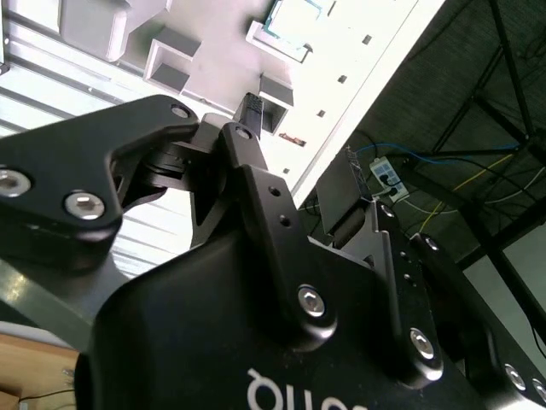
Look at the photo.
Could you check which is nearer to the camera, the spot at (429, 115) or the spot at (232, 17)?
The spot at (232, 17).
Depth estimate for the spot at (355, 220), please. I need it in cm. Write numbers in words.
Thirteen centimetres.
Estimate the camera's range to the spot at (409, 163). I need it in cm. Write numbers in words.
One hundred thirty-five centimetres.
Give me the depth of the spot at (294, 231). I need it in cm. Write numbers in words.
Nine centimetres.
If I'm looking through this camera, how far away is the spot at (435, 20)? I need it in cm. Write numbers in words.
One hundred three centimetres.
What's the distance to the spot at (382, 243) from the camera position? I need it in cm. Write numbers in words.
Eleven centimetres.
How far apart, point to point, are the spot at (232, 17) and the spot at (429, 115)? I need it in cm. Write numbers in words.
One hundred fourteen centimetres.
